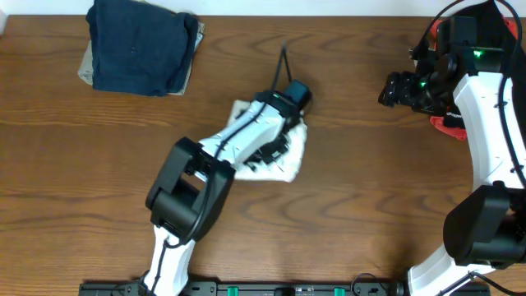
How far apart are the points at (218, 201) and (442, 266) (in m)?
0.36
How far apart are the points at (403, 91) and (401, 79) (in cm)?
2.4
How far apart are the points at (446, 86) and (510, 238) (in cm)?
23.9
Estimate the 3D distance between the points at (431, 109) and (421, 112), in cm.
2.1
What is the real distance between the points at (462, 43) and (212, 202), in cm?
47.0
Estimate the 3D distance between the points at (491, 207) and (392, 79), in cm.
36.7
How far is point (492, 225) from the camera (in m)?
0.44
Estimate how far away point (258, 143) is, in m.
0.61
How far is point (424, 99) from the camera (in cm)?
68.7
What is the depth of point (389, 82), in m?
0.73
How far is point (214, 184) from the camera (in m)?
0.49
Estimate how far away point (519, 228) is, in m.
0.47
